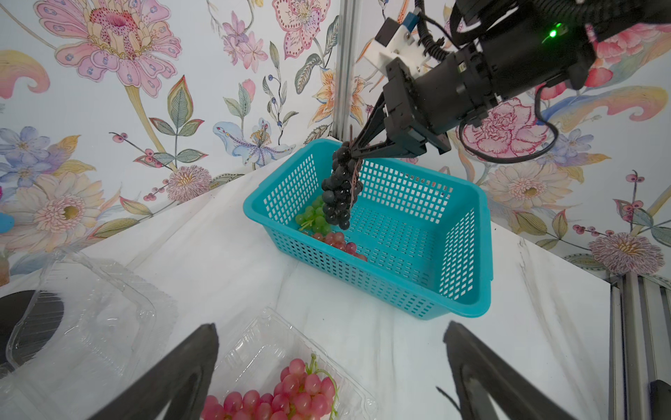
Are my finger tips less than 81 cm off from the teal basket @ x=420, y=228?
Yes
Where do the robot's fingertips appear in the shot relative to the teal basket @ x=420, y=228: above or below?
Below
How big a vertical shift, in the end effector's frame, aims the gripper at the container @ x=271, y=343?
21.3 cm down
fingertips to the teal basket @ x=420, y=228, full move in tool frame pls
18.2 cm right; 17.2 cm down; 35.1 cm forward
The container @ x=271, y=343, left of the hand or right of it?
Left
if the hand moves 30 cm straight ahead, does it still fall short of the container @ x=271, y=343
No
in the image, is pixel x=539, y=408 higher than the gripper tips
No
